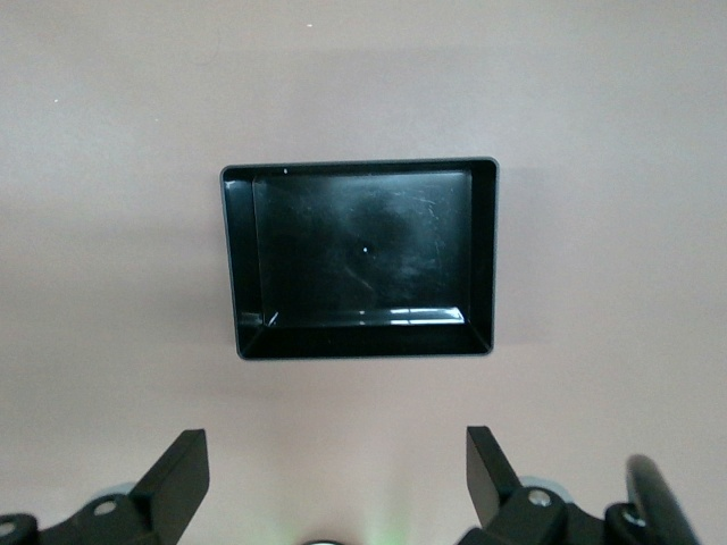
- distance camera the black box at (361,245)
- 0.62 meters.
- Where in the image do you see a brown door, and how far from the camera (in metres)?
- I can't find the brown door in this picture.
